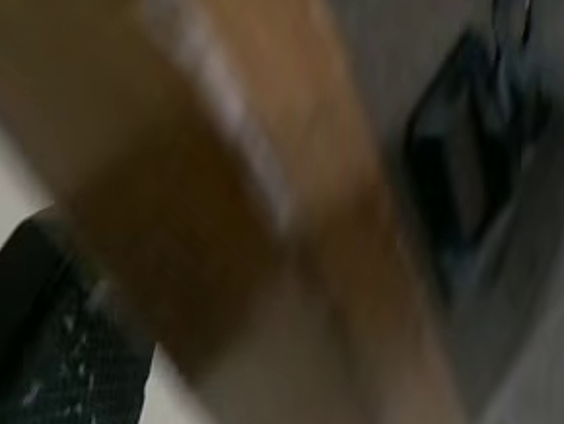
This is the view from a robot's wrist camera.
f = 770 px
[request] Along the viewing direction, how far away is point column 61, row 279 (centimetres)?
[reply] About 7.2 centimetres from the camera.
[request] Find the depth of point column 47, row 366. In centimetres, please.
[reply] Its depth is about 6.9 centimetres.
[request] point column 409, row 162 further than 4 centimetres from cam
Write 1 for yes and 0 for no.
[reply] 1
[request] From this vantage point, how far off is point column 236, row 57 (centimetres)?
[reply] I'd say 5.3 centimetres.
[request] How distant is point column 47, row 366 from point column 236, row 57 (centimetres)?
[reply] 3.3 centimetres
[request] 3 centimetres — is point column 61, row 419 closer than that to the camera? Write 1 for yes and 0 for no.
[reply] 0
